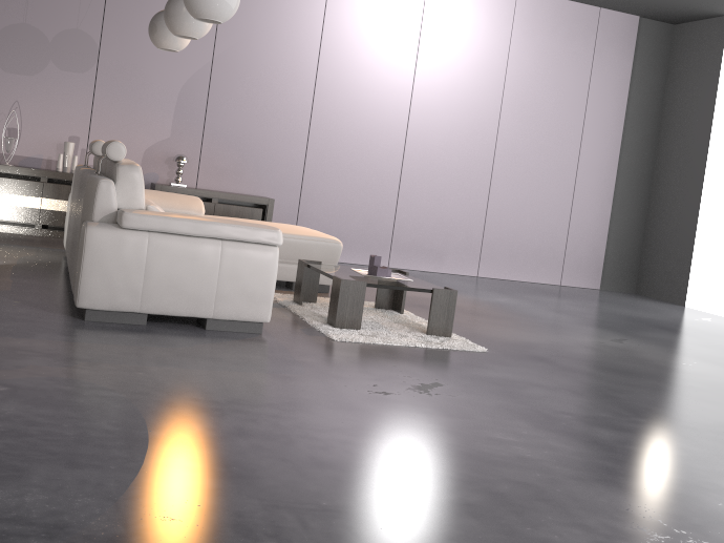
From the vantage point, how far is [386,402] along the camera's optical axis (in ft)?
11.7

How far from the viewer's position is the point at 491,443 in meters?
3.17

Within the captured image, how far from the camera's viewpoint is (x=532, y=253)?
985 cm

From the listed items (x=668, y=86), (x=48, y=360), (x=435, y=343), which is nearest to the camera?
(x=48, y=360)

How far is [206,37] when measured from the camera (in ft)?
27.8

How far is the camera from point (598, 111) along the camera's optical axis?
988 cm

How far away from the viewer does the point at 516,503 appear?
102 inches

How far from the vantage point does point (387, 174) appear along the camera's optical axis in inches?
362

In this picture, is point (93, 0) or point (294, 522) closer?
point (294, 522)

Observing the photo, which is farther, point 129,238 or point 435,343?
point 435,343

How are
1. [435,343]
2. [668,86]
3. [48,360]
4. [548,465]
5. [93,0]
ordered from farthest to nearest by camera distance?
1. [668,86]
2. [93,0]
3. [435,343]
4. [48,360]
5. [548,465]

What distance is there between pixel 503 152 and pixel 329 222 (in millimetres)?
1991

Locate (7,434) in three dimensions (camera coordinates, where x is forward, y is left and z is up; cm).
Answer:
(260, 97, -44)

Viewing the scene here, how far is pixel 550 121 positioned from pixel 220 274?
605 centimetres

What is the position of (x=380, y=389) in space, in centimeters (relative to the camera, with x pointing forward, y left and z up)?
(378, -7, -47)

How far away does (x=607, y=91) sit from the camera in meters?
9.88

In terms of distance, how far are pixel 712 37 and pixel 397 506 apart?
843 cm

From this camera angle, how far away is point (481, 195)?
956cm

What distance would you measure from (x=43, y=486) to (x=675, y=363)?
4196 millimetres

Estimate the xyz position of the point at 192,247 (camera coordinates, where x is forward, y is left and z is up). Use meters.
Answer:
(4.46, 0.81, 0.12)

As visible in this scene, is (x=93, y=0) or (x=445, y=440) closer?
(x=445, y=440)

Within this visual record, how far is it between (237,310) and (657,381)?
2.19 metres

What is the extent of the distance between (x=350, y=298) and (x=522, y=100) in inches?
205
